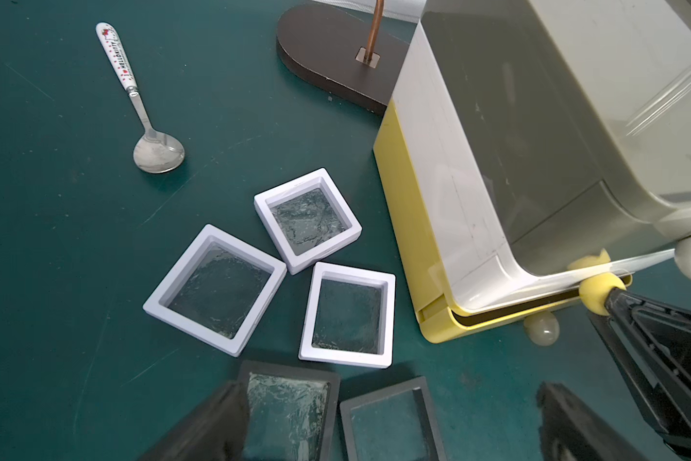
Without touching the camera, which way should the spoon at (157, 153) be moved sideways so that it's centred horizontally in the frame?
right
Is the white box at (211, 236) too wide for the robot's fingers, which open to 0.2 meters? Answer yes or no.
no
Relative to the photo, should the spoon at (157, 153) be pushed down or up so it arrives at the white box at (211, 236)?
down
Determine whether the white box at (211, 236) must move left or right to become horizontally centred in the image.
right
